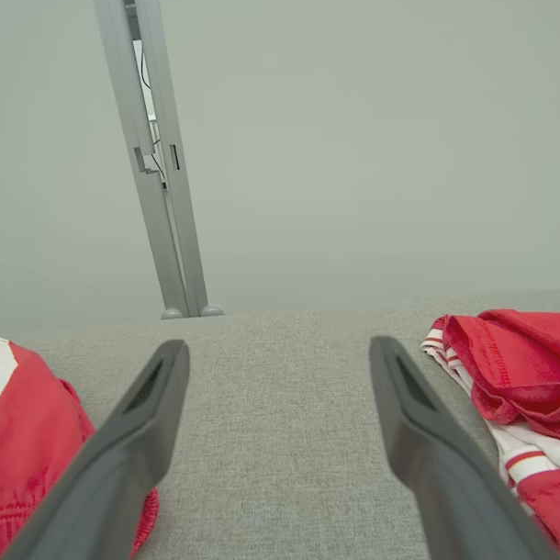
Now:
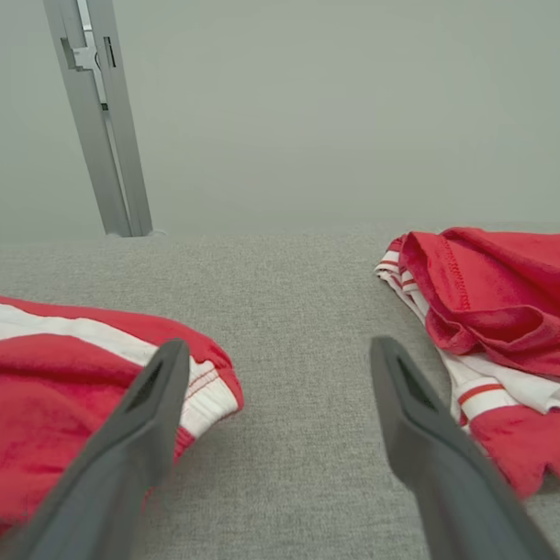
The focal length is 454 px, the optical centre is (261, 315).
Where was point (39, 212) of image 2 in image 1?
[108, 292]
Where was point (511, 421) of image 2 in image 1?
[553, 484]
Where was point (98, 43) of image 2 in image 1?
[165, 150]
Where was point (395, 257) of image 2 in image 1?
[439, 335]
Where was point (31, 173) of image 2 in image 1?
[102, 259]
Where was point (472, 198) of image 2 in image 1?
[507, 266]
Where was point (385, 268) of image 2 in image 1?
[430, 344]
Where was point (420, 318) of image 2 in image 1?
[466, 390]
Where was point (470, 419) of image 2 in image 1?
[517, 482]
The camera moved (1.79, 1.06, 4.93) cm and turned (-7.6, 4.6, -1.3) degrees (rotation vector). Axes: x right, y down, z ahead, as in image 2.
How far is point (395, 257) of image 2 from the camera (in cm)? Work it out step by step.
In image 1: (439, 335)
Lens distortion: small
Corrected for the turn = (439, 335) rotated by (7.6, -4.6, 1.3) degrees = (399, 278)
Parallax in y = 278 − 257 = 21 px
Pixels from centre = 278 − 315 = -37 px
Depth = (focal length × move down − pixels from centre × move ahead) ÷ parallax = (454 × 1.06 − (-37) × 4.93) ÷ 21 = (481.24 − (-182.41)) ÷ 21 = 663.65 ÷ 21 = 31.6 cm
